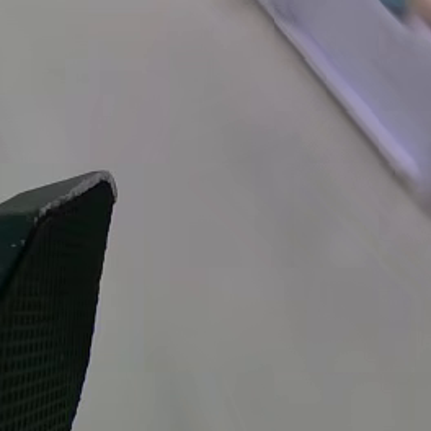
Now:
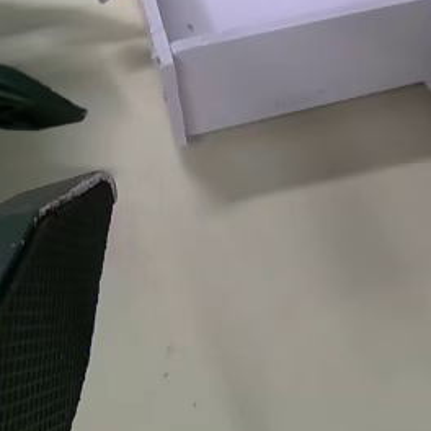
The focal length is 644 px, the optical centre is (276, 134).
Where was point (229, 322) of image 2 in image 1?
hidden
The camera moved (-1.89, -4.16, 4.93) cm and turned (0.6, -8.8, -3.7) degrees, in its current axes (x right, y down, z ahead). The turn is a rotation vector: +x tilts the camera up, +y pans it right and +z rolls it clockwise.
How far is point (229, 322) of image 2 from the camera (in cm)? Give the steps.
Same point in image 1: hidden, so can't triangulate
Depth by eye ≈ 21.4 cm
